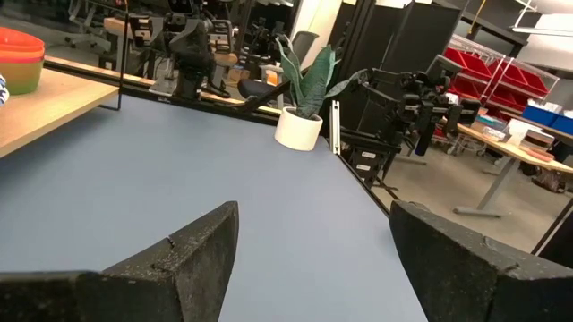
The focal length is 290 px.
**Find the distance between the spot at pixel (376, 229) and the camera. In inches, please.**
approximately 17.9 in

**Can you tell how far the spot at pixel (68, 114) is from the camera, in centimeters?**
approximately 39.7 cm

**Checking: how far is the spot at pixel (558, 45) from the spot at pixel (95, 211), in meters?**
approximately 4.748 m

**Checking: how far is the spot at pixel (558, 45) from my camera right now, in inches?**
approximately 132.2 in

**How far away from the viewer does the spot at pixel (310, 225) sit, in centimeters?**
approximately 41.2 cm

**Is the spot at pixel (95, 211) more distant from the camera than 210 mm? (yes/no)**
yes

